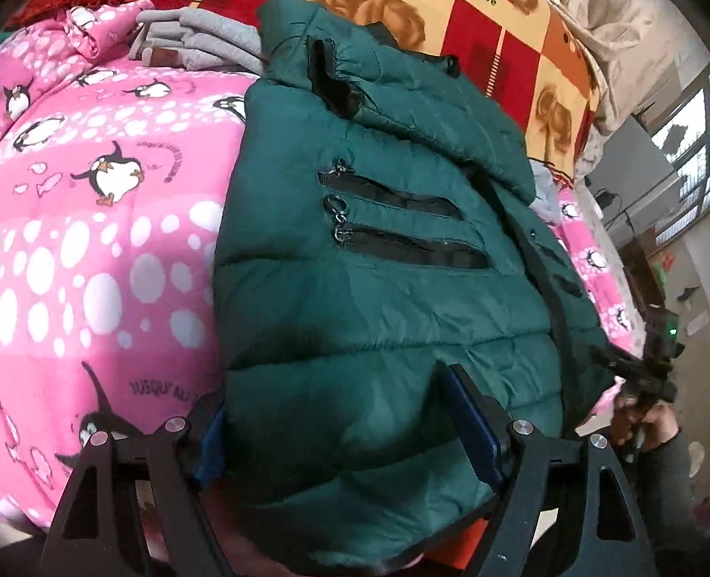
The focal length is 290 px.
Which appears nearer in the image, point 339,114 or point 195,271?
point 195,271

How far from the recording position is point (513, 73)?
16.79 inches

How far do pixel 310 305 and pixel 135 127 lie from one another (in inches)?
7.17

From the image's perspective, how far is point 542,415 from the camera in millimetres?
142

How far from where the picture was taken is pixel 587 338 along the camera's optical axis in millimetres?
243

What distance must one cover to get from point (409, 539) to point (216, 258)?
0.133m

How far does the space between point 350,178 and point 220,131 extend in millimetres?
89

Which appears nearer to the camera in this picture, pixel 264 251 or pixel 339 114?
pixel 264 251

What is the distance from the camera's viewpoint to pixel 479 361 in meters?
0.134

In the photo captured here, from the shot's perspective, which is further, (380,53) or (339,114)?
(380,53)

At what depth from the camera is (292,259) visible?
11.0 cm

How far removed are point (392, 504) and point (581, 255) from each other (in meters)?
0.668

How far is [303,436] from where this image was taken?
0.267 feet

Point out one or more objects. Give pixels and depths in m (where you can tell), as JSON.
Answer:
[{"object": "pink penguin blanket", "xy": [92, 223]}, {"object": "dark green puffer jacket", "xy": [375, 280], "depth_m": 0.125}]

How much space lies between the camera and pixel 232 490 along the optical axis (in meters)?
0.073

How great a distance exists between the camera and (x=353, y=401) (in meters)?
0.093

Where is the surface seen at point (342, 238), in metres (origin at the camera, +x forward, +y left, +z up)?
(0.129, 0.006, 0.023)

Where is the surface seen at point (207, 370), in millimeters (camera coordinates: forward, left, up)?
(91, 52, -29)
